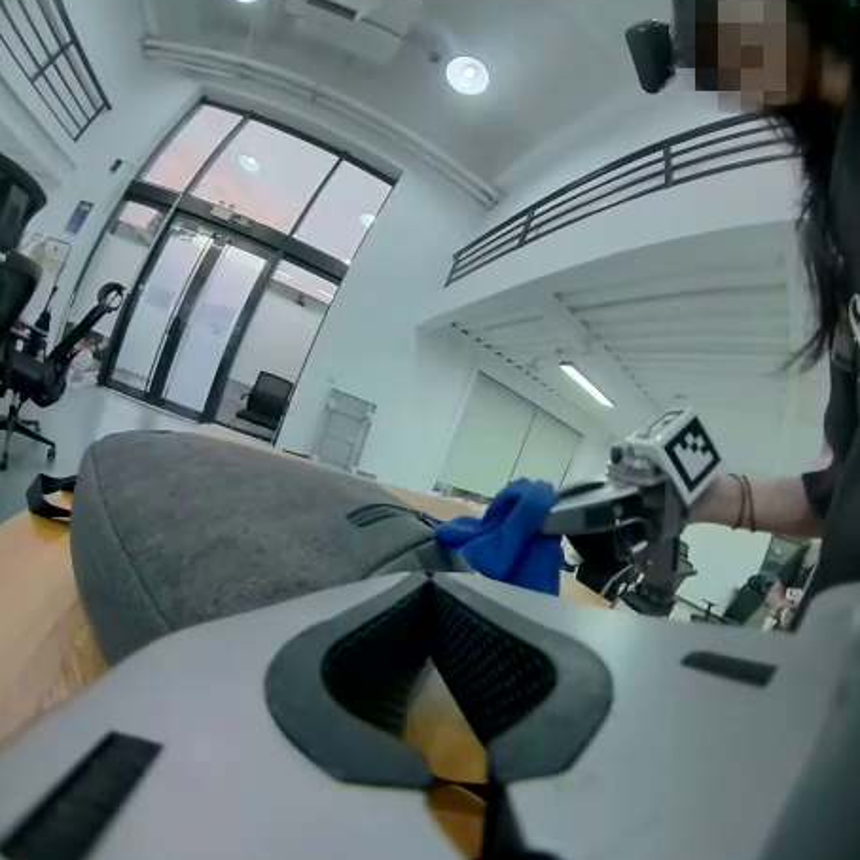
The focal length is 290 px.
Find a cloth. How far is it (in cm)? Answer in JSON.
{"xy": [512, 535], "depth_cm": 24.0}
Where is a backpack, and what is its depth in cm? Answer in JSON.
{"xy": [194, 531], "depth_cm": 11.4}
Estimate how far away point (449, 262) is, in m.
4.015
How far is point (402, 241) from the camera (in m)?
3.703
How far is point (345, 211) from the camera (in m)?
3.517
